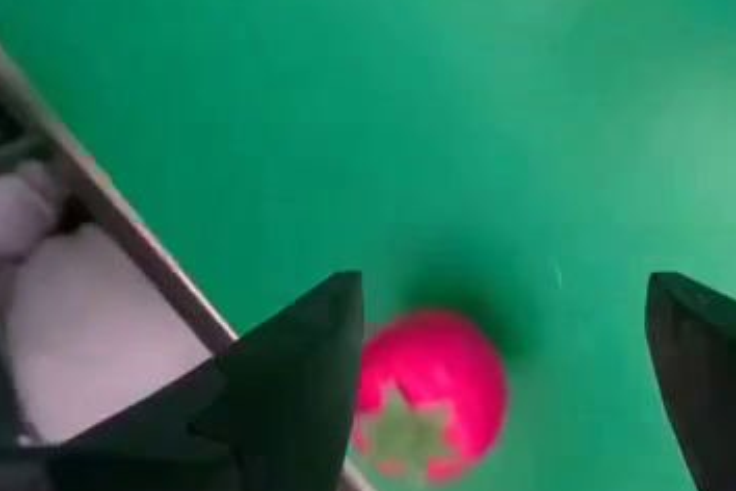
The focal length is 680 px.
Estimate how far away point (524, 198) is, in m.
0.282
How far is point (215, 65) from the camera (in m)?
0.317
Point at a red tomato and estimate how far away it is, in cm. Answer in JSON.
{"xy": [431, 404], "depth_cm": 26.0}
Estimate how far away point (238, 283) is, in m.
0.355
